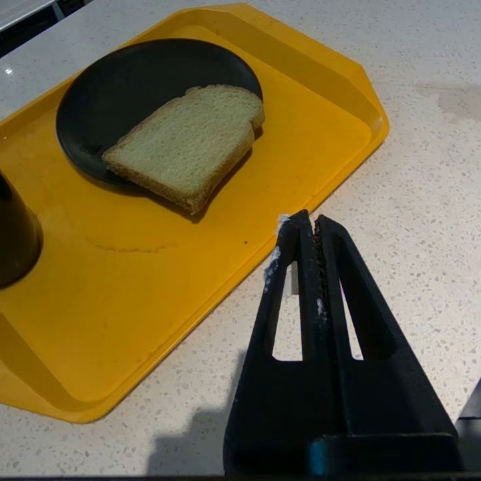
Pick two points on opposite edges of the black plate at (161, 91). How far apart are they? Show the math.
True size ≈ 19.9 cm
Endpoints: (68, 158), (223, 47)
Size in pixels = sqrt((223 - 68)^2 + (158 - 47)^2) = 191 px
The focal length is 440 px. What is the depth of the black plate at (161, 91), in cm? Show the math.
Depth = focal length * true size / size in pixels = 440 * 19.9 / 191 = 45.8 cm
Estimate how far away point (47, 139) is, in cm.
43.0
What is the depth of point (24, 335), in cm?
33.4
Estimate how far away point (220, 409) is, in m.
0.307
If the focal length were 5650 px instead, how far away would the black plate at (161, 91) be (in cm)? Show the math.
Depth = focal length * true size / size in pixels = 5650 * 19.9 / 191 = 588.7 cm
